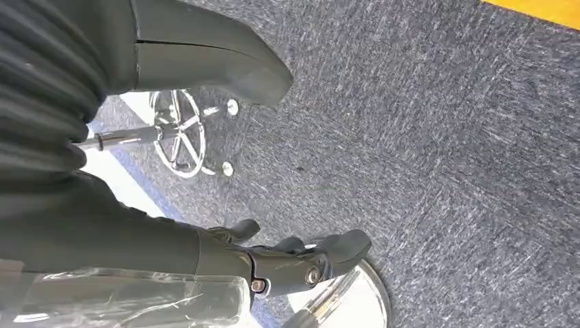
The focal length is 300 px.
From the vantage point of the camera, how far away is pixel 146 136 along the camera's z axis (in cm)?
80.9

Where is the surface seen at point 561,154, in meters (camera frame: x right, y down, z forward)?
(0.391, -0.016, 0.423)

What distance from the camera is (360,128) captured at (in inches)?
23.81

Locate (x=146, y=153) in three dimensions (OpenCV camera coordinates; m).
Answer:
(-0.588, -0.052, 1.200)

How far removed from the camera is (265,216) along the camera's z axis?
0.866 metres

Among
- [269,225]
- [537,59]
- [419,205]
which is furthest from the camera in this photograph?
[269,225]

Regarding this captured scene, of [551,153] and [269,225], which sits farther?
[269,225]

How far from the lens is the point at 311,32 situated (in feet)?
1.988

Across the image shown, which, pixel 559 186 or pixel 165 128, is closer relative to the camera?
pixel 559 186

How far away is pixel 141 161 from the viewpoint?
1245 mm

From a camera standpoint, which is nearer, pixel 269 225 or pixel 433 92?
pixel 433 92

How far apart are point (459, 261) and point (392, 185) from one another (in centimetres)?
18.8

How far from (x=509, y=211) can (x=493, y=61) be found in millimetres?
242

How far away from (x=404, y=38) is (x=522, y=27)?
0.162 m

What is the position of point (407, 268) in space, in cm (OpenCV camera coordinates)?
(25.0, 21.9, 63.1)

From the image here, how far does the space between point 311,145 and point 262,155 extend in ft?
0.544

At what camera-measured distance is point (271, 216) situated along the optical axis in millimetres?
850

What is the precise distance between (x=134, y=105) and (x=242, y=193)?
23.68 inches

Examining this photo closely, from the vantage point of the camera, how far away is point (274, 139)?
29.78 inches

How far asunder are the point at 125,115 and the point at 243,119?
2.233 feet

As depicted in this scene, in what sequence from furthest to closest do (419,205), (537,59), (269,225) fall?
(269,225), (419,205), (537,59)

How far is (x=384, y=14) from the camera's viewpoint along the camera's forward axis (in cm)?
51.3

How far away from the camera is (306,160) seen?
2.342 ft
